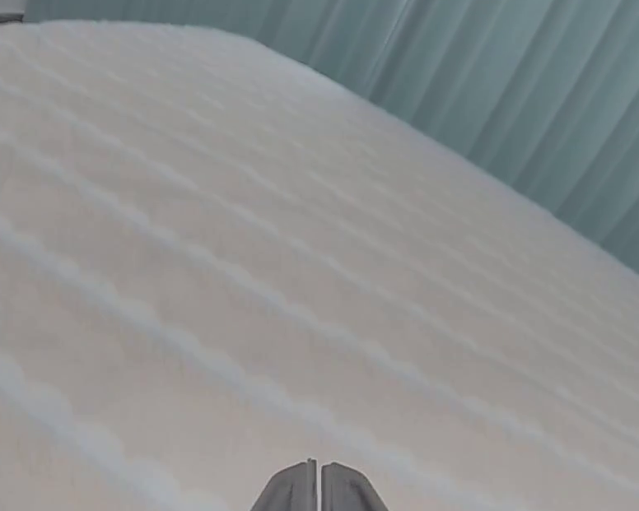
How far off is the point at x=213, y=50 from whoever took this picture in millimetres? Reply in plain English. 819 millimeters, roughly.
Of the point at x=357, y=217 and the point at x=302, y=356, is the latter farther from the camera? no
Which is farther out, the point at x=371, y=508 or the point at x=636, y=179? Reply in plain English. The point at x=636, y=179, it's more distant.
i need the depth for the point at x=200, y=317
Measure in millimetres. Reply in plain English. Somewhere near 252 millimeters.
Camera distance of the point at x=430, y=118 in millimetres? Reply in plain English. About 1337 millimeters.
